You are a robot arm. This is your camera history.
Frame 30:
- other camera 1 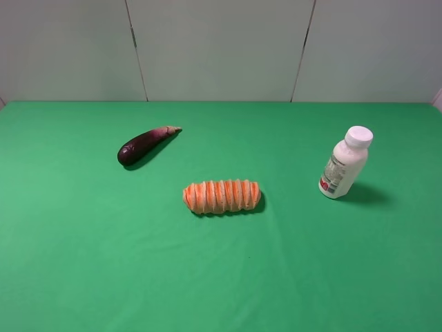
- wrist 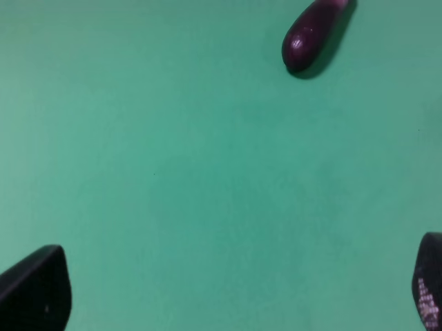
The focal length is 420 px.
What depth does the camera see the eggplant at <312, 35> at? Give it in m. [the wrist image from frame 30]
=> 0.404
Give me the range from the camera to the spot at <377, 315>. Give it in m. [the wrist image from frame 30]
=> 0.320
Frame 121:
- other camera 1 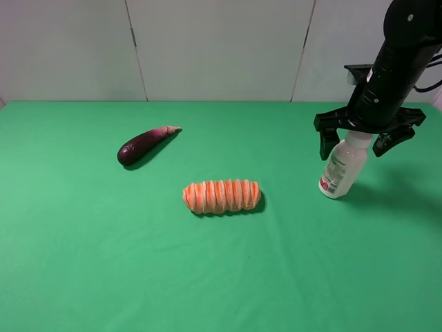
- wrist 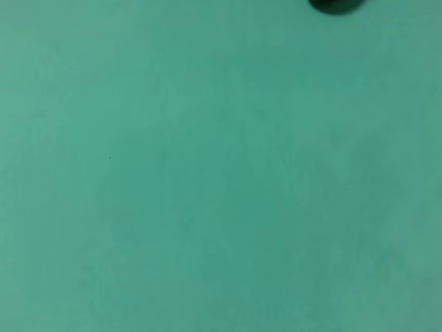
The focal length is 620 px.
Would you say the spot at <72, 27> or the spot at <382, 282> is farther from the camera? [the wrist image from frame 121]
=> spot at <72, 27>
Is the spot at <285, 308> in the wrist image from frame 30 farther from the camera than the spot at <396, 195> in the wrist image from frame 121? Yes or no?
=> no
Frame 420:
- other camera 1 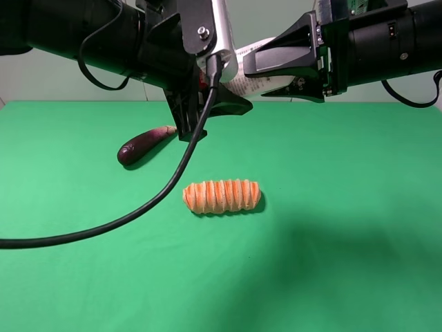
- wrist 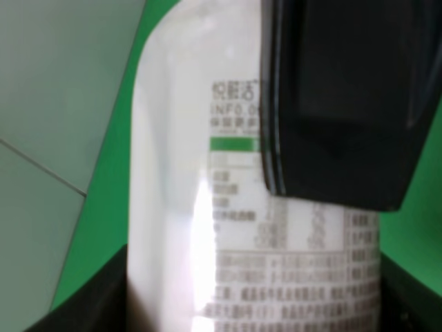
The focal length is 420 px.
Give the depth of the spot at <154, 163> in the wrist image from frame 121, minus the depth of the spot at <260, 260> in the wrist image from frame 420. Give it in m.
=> 0.312
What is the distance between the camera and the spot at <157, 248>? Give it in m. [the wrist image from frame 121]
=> 0.356
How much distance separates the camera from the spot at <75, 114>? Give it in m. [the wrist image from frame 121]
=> 0.394
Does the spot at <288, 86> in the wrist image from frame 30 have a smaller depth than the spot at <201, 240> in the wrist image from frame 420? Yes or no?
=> no
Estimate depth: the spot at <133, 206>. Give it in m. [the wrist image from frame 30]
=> 0.369
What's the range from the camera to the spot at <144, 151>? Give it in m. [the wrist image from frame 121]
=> 0.383
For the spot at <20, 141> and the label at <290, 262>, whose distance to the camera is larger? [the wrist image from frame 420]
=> spot at <20, 141>
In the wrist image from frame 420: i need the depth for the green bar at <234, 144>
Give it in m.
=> 0.070
